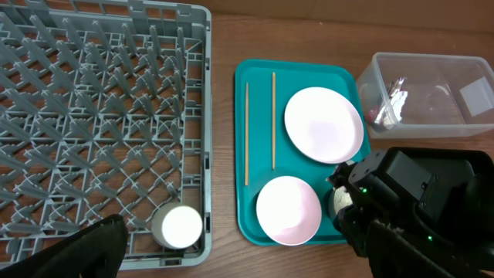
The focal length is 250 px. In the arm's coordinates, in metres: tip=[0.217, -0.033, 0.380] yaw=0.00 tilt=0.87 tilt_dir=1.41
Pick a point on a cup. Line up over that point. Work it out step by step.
Cup: pixel (177, 220)
Going straight down, the gripper lands at: (209, 240)
Gap right in the image ≈ -0.046 m
Gap up in the image ≈ 0.026 m
Image right, in the arm's axes = (cos(yaw), sin(yaw)) = (cos(0.00), sin(0.00)) = (1.000, 0.000)
Image up, in the arm's axes = (-sin(yaw), cos(yaw)) = (0.000, 1.000)
Move = gap right × image right + gap up × image up = -0.046 × (1.000, 0.000) + 0.026 × (0.000, 1.000) = (-0.046, 0.026) m
Target = tip + move = (0.217, -0.033) + (-0.046, 0.026) = (0.171, -0.007) m
Length of the move = √((-0.046)² + 0.026²) = 0.053 m
Lined up before moving (within 0.02 m)? 0.053 ≥ 0.02, so no
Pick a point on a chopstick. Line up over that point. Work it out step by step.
Chopstick: pixel (245, 173)
Going straight down, the gripper lands at: (209, 240)
Gap right in the image ≈ 0.068 m
Gap up in the image ≈ 0.127 m
Image right, in the arm's axes = (cos(yaw), sin(yaw)) = (cos(0.00), sin(0.00)) = (1.000, 0.000)
Image up, in the arm's axes = (-sin(yaw), cos(yaw)) = (0.000, 1.000)
Move = gap right × image right + gap up × image up = 0.068 × (1.000, 0.000) + 0.127 × (0.000, 1.000) = (0.068, 0.127) m
Target = tip + move = (0.217, -0.033) + (0.068, 0.127) = (0.285, 0.094) m
Length of the move = √(0.068² + 0.127²) = 0.144 m
Lined up before moving (within 0.02 m)? 0.144 ≥ 0.02, so no
